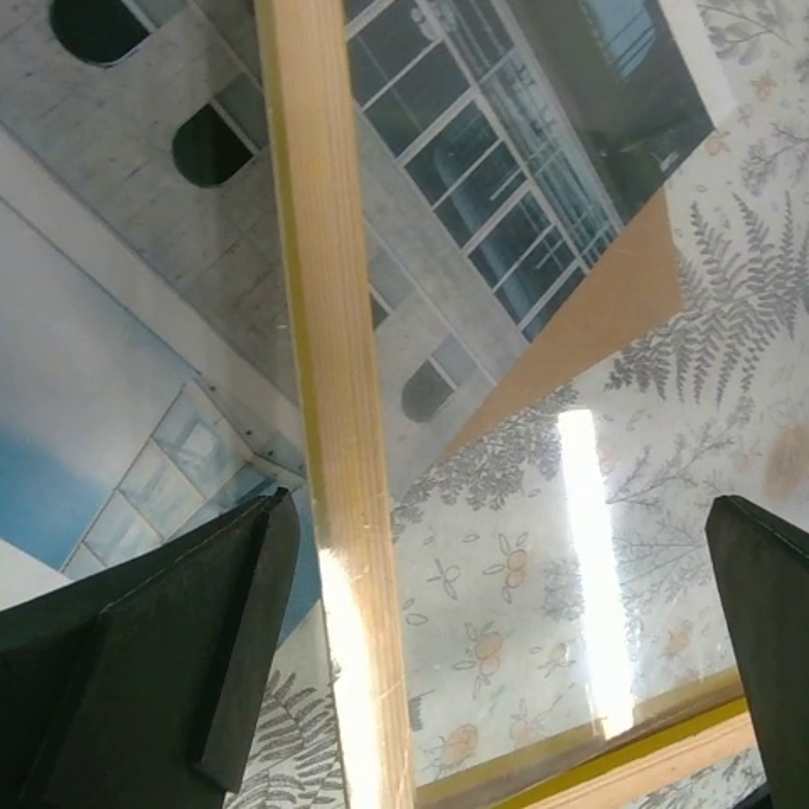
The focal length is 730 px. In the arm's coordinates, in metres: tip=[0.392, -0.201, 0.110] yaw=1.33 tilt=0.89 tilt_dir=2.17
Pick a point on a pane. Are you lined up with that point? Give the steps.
Pane: at (521, 226)
Spot straight below the gripper: (311, 414)
Offset right in the image ≈ 0.080 m
Offset up in the image ≈ 0.055 m
Image right, in the arm's axes = (cos(yaw), sin(yaw)) = (cos(1.33), sin(1.33)) = (0.238, 0.971)
Image up, in the arm's axes = (-sin(yaw), cos(yaw)) = (-0.971, 0.238)
Move = offset right × image right + offset up × image up = 0.080 × (0.238, 0.971) + 0.055 × (-0.971, 0.238) = (-0.034, 0.091) m
New position = tip + move = (0.392, -0.201) + (-0.034, 0.091) = (0.358, -0.110) m
Distance to move = √((-0.034)² + 0.091²) = 0.097 m
Lined up (within 0.02 m)? 0.097 ≥ 0.02, so no
